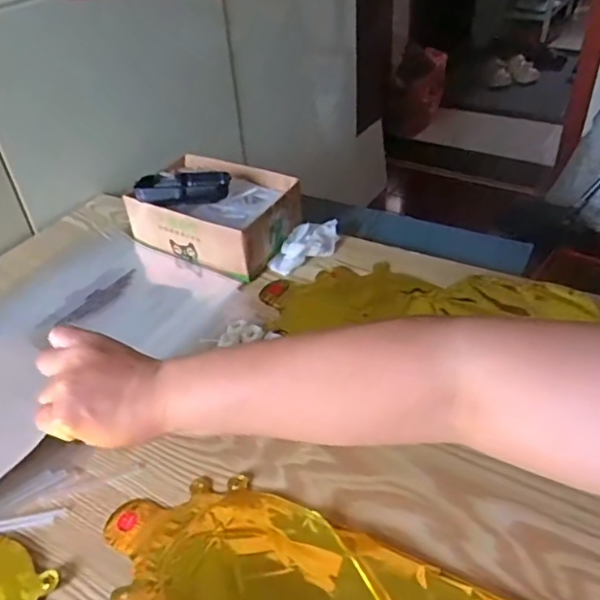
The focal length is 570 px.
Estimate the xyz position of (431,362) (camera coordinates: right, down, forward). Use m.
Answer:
(0.077, 0.037, 0.338)

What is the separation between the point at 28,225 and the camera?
30.17 inches

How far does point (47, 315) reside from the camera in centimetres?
60.3

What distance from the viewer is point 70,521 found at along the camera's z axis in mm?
428

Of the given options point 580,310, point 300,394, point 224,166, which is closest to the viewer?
point 300,394

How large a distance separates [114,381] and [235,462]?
0.129 metres

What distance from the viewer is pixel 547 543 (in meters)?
0.400

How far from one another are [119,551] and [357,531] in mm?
172

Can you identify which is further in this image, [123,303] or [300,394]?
[123,303]

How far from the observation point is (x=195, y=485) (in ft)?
1.460

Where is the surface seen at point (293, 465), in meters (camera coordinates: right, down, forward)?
(-0.006, 0.133, 0.457)

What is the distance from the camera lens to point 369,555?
39.1cm

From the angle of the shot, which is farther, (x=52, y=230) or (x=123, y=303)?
(x=52, y=230)

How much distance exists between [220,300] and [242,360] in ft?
0.869

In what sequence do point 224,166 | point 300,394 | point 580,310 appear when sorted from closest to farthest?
point 300,394, point 580,310, point 224,166

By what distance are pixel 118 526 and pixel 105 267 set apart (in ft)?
1.085

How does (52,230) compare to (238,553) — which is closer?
(238,553)

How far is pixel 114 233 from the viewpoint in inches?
28.06

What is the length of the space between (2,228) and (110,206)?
0.145 meters

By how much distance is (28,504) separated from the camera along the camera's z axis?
436 millimetres

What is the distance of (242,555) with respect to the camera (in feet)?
1.287

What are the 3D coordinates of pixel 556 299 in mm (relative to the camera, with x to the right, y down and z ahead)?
(265, 0, 597)

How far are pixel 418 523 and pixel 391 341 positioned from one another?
0.151 m
